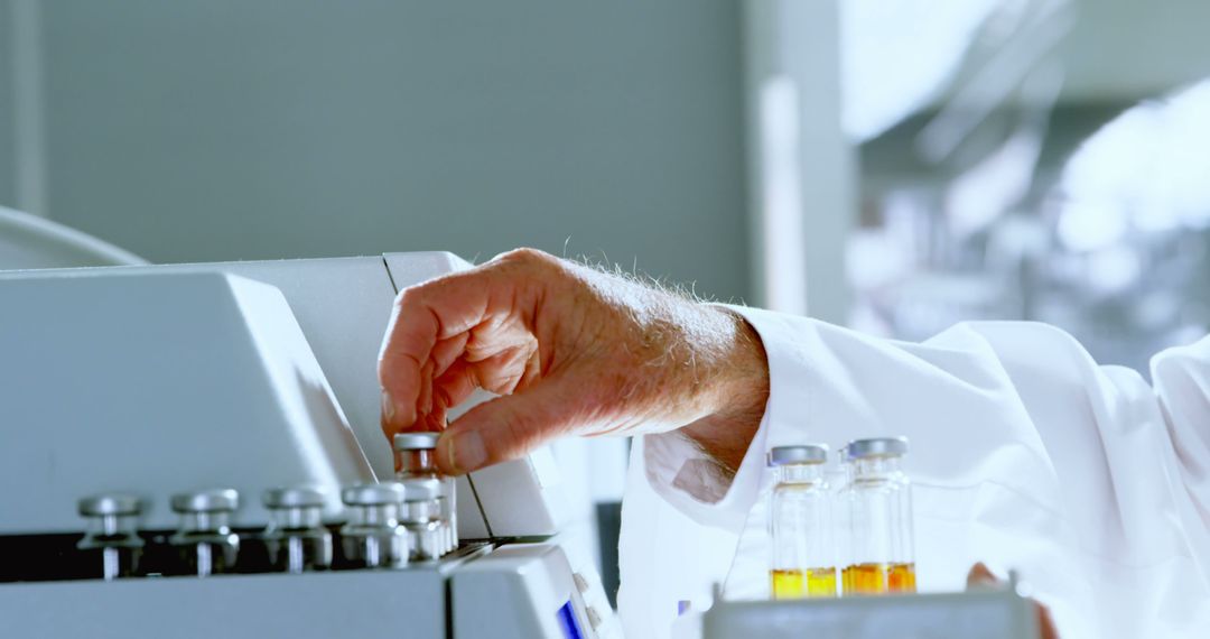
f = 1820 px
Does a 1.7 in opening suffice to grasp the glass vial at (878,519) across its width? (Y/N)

Y

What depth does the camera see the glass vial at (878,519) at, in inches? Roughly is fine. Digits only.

24

